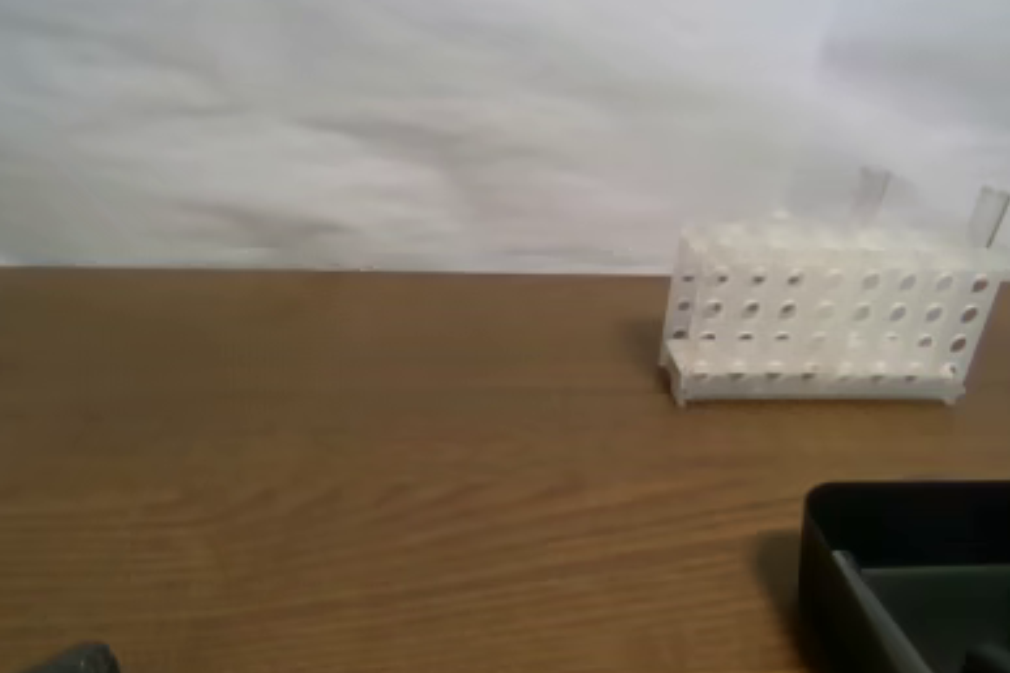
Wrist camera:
**Question:** How big is the white perforated plastic rack seen at <823, 314> along its longest side? [mm] No need to be exact. Answer in JSON.
**Answer:** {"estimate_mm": 186}

**Question:** how wide would u say the white perforated plastic rack seen at <823, 314> is
[mm] No need to be exact. Answer in JSON.
**Answer:** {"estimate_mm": 98}

**Question:** Tell me how far into the scene the white perforated plastic rack seen at <823, 314> sits, measured from the camera. [mm] No need to be exact. Answer in JSON.
**Answer:** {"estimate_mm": 478}

